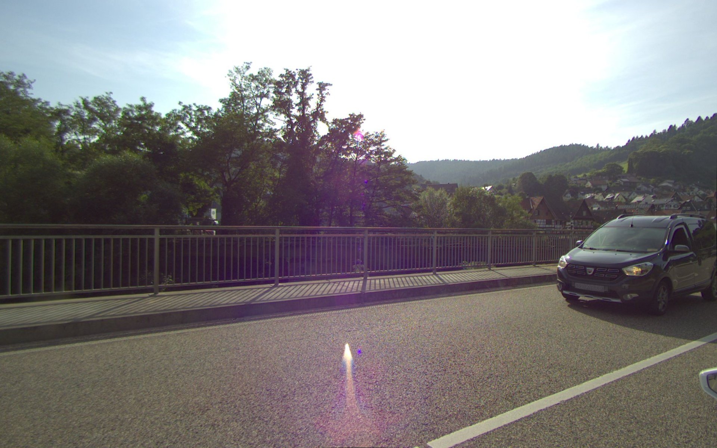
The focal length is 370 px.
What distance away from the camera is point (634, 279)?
7.06 metres

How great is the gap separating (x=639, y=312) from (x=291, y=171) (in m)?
32.7

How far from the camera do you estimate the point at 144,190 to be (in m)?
27.3

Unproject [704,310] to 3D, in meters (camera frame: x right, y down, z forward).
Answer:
(6.39, 1.50, 6.85)

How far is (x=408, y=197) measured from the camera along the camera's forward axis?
4550 cm

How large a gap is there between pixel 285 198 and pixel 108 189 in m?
13.8

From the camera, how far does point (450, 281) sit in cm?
856

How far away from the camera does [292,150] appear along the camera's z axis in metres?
39.8

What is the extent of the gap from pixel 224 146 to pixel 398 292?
98.2 feet

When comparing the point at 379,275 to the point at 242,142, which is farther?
the point at 242,142

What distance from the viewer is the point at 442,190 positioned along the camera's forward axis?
64512 millimetres

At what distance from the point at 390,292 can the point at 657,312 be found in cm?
489

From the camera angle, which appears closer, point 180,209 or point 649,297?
point 649,297

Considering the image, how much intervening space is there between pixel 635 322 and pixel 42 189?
102 ft

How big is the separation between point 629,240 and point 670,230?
115 cm

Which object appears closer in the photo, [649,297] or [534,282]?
[649,297]

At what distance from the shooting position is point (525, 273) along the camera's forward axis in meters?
10.1

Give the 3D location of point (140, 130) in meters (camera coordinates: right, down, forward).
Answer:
(-20.86, -8.72, 34.70)

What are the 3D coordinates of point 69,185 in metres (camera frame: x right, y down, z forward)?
(-23.34, -3.15, 29.41)

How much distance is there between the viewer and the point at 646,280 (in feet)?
23.0

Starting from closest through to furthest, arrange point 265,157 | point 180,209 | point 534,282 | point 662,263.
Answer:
point 662,263 < point 534,282 < point 180,209 < point 265,157

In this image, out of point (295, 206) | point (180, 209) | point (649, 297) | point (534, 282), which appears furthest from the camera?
point (295, 206)

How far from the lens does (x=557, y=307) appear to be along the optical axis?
22.1 feet
